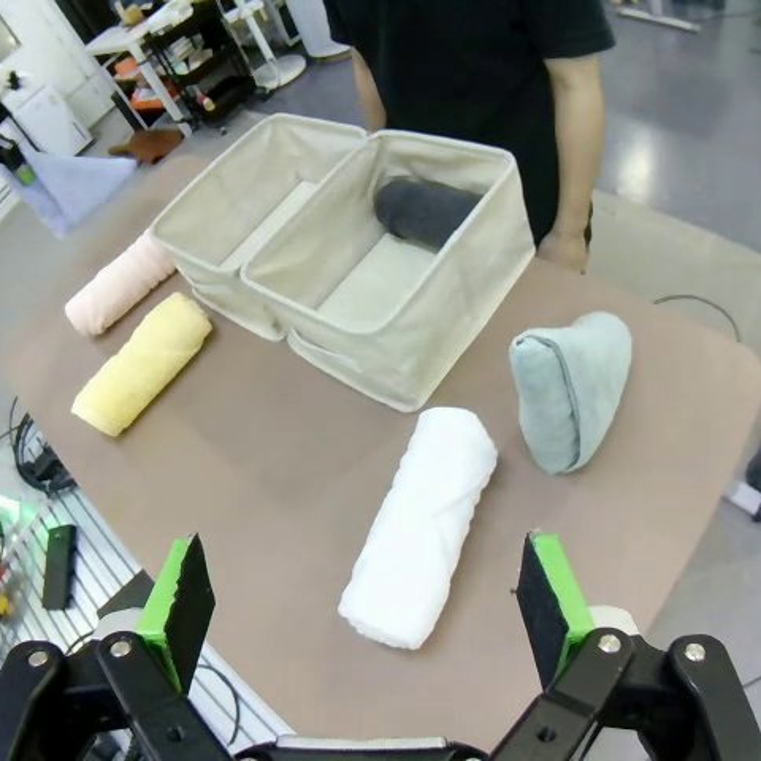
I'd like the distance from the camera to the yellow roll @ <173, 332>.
Maybe 75.0cm.
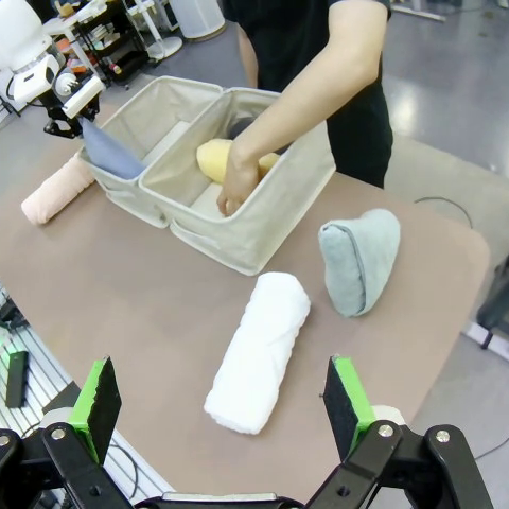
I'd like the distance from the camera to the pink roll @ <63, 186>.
Maybe 86.9cm.
